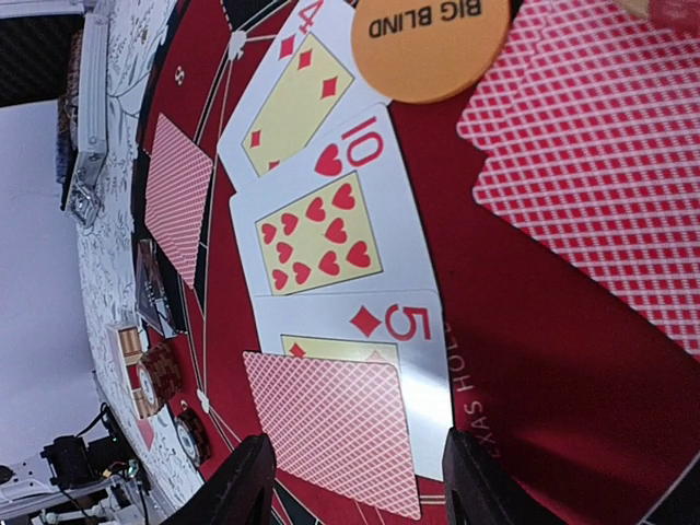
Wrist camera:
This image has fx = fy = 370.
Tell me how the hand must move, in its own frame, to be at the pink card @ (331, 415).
0.9 centimeters to the left, then 2.2 centimeters down, then 3.3 centimeters forward
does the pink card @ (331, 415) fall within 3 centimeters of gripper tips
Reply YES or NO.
NO
